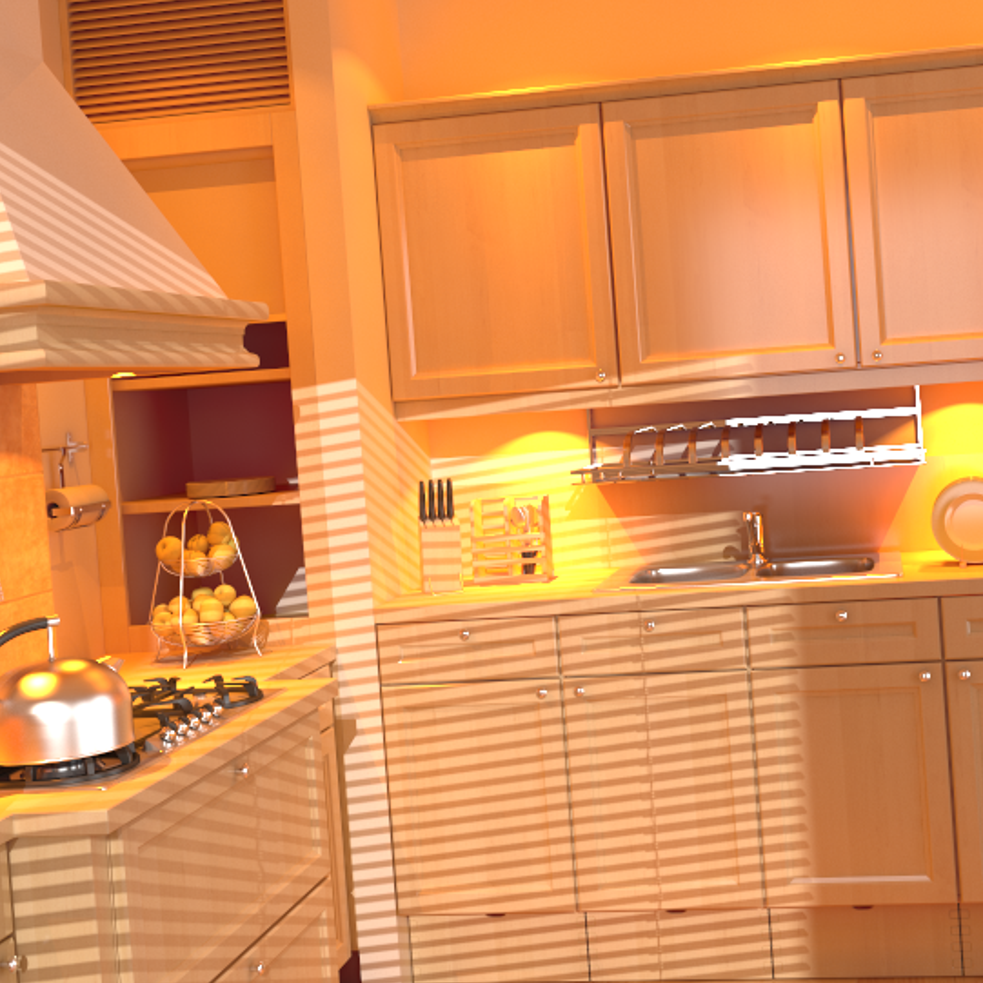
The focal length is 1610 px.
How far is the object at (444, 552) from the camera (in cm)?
414.9
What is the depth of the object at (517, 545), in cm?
428.2
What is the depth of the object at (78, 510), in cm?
374.9
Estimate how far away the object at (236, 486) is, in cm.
411.8
